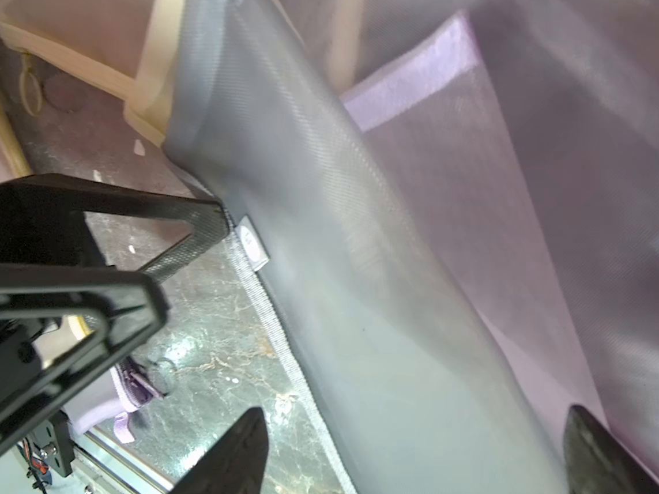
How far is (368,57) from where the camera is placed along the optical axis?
0.424ft

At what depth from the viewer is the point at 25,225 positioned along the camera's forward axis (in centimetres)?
18.5

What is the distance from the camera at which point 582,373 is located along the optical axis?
12.0cm

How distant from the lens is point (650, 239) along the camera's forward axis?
0.095 meters

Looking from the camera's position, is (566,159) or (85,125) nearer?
(566,159)

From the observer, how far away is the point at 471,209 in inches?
4.91

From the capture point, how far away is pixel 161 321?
120mm

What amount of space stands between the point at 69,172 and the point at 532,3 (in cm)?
27.9

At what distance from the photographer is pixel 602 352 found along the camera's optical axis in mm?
114

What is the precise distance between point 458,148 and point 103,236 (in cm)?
23.7

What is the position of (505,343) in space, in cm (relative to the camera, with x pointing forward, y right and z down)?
(13.3, 6.4, 3.3)

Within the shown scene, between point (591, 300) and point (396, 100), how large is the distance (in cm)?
8.9

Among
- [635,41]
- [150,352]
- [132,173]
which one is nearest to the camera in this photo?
[635,41]

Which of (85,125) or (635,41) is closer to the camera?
(635,41)

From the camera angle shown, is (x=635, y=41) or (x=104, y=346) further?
(x=104, y=346)

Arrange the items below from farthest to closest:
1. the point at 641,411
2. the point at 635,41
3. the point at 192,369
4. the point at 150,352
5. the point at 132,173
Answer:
the point at 150,352 → the point at 192,369 → the point at 132,173 → the point at 641,411 → the point at 635,41

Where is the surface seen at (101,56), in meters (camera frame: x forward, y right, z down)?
(0.216, -0.111, -0.090)

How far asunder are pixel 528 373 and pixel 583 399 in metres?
0.019

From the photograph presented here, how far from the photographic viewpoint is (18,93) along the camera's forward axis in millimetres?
278

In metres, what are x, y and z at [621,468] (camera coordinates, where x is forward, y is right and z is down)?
(0.067, 0.055, 0.039)

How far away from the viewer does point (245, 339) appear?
0.736ft
